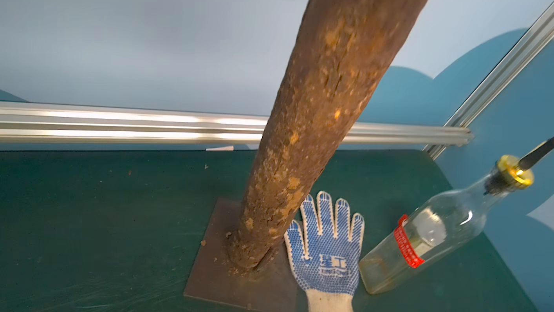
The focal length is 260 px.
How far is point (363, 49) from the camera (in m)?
0.124
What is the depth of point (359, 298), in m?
0.396
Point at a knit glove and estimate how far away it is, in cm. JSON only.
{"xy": [323, 252], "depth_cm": 40.9}
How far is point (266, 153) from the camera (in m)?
0.192
